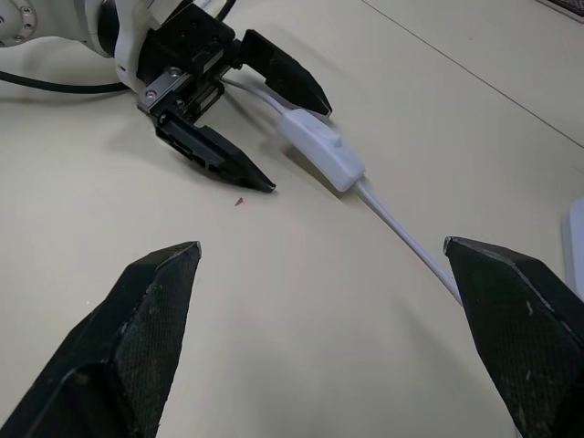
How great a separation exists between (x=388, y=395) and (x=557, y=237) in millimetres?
154

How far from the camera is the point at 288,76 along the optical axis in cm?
23.8

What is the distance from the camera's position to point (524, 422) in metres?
0.068

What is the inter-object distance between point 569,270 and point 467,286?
15.8 cm

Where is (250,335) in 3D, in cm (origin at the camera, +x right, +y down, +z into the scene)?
(-1.6, 5.2, 16.0)

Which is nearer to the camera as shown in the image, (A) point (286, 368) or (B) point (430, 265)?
(A) point (286, 368)

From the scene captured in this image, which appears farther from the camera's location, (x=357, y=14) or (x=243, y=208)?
(x=357, y=14)

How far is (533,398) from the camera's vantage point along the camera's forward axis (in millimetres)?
66

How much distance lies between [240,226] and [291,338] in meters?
0.070

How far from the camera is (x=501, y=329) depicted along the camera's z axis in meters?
0.076

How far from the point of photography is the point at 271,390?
149 mm

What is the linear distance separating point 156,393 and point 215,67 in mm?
206

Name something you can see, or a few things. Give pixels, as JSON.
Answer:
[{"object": "thin white cord", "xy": [405, 239]}]

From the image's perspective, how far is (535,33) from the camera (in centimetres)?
34.6

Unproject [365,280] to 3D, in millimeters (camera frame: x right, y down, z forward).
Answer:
(42, 33, 192)

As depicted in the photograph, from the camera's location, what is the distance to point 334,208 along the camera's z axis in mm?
217

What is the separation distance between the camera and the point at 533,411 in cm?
6.6

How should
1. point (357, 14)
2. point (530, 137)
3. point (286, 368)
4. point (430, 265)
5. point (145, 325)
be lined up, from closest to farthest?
point (145, 325) < point (286, 368) < point (430, 265) < point (530, 137) < point (357, 14)
